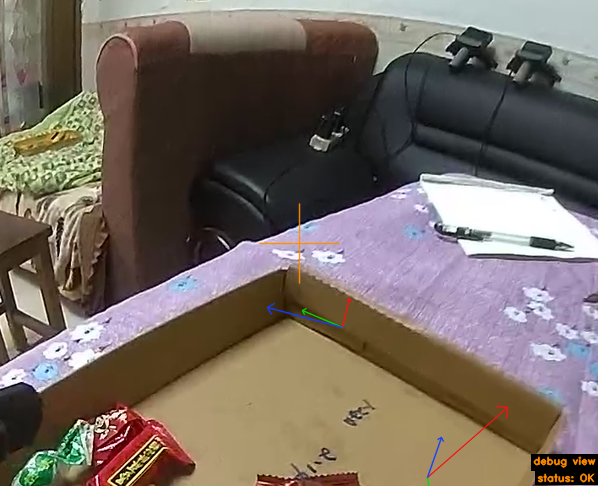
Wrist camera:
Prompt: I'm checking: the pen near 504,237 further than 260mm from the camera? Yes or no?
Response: yes

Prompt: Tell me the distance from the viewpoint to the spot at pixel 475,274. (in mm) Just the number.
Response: 444

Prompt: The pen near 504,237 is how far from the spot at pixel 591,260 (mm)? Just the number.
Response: 102

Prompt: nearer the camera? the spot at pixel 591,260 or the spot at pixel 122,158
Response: spot at pixel 591,260

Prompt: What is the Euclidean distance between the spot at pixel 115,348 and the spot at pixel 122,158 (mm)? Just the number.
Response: 1116

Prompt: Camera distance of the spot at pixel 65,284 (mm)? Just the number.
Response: 1609

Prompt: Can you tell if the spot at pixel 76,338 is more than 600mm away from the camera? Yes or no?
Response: no

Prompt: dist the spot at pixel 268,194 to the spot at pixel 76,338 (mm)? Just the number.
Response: 988

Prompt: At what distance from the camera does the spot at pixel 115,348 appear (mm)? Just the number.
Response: 264

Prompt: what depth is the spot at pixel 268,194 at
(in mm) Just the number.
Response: 1289

